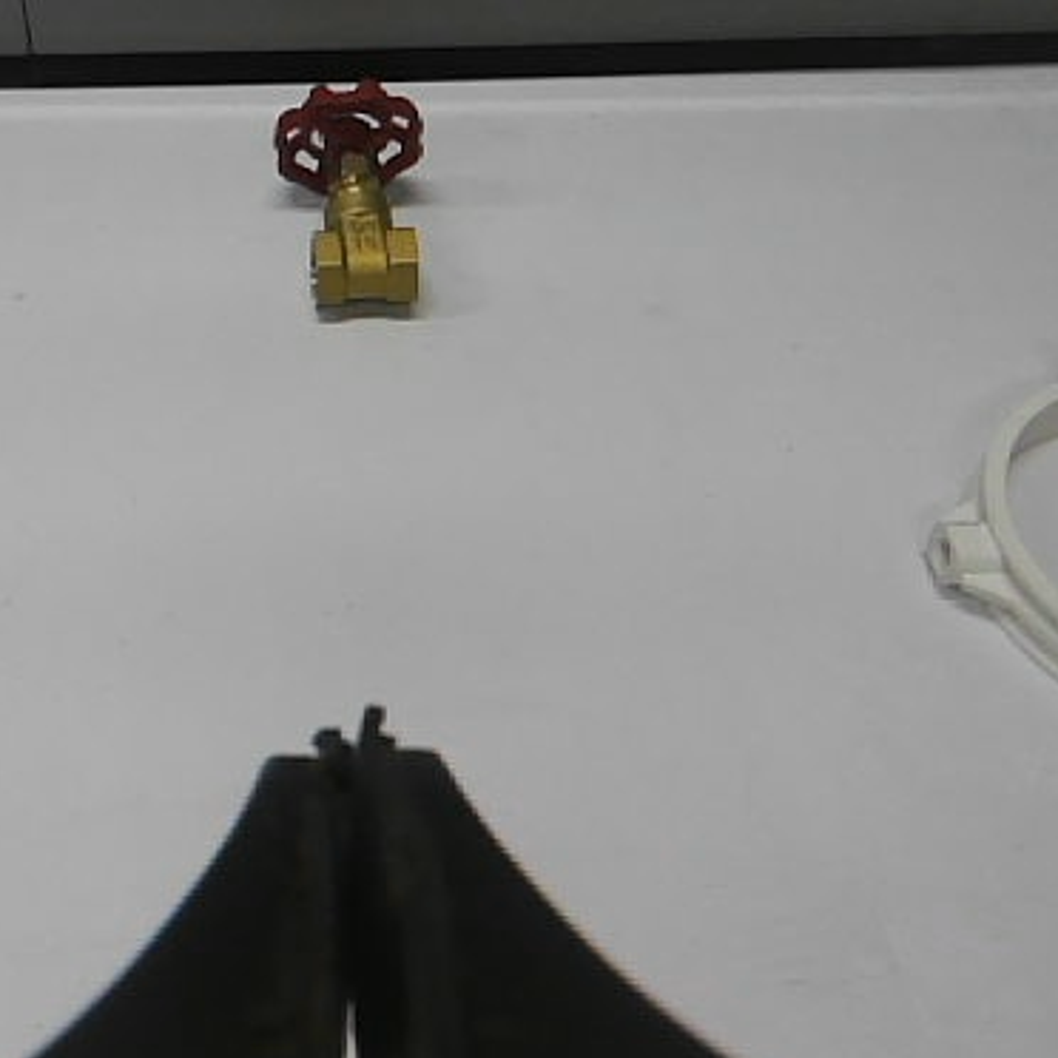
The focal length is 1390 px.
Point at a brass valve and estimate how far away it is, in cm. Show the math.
Location: (345, 140)
Opposite edges: (348, 92), (348, 302)
Span in the image = 302 - 92 = 210 px
Real span ≈ 7.2 cm
Distance from the camera = focal length * real span / span in the image = 1390 * 7.2 / 210 = 47.7 cm
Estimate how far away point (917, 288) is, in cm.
48.2
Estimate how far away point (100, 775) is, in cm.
35.4
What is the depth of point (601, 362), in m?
0.455
